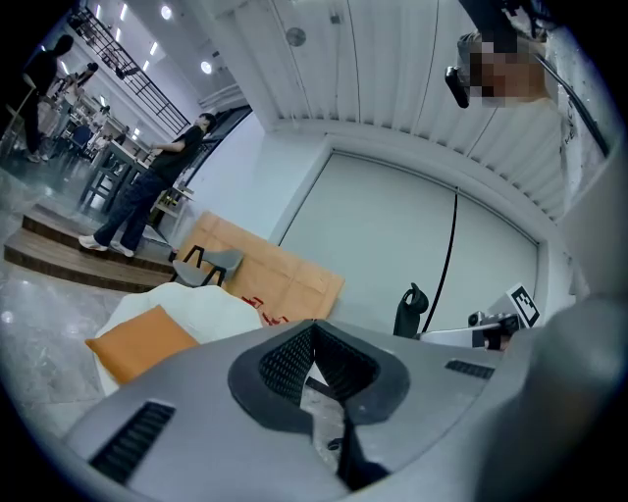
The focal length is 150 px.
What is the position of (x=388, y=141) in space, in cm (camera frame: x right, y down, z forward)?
(91.2, -130.2, 144.1)

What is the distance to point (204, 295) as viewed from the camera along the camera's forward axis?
69.8 cm

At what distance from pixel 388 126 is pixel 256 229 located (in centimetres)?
205.4

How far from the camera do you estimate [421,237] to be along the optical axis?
1.318 metres

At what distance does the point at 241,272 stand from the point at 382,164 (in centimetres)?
208.4

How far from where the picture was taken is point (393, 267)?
4.302 feet

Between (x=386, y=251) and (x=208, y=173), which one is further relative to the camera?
(x=208, y=173)

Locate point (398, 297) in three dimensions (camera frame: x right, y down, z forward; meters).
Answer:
(0.800, 0.447, 1.224)

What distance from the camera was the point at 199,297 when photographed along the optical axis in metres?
0.679

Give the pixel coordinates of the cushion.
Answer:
(141,340)

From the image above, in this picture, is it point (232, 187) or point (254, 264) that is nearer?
point (254, 264)

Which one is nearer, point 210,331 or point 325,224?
point 210,331

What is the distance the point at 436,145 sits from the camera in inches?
49.42

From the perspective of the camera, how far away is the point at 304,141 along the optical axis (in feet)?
5.962

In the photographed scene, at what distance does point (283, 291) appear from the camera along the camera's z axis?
1.235 metres

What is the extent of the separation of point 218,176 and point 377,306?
9.258 ft

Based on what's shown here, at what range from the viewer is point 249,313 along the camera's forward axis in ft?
2.508

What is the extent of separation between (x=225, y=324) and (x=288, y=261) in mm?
739
